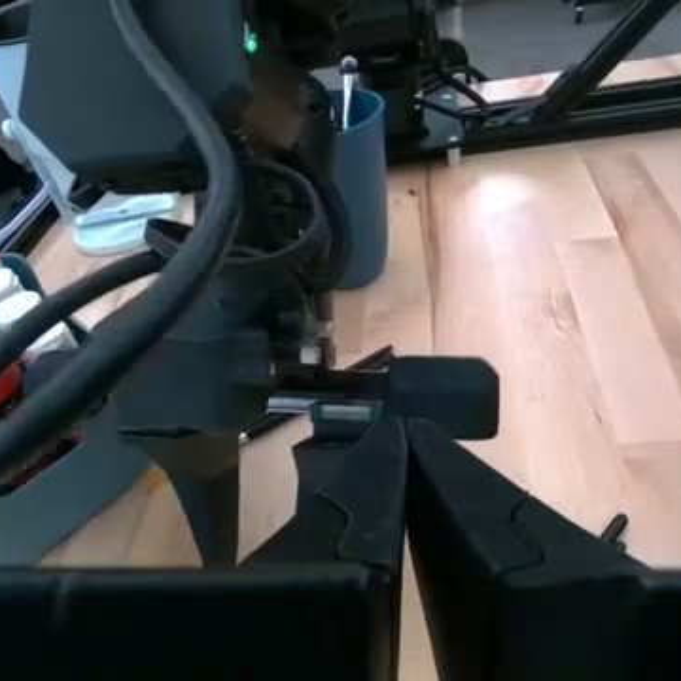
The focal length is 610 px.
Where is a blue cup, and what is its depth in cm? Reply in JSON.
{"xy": [358, 140], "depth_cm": 37.6}
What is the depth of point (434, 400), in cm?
21.1
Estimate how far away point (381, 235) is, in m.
0.436
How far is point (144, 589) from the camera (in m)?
0.035
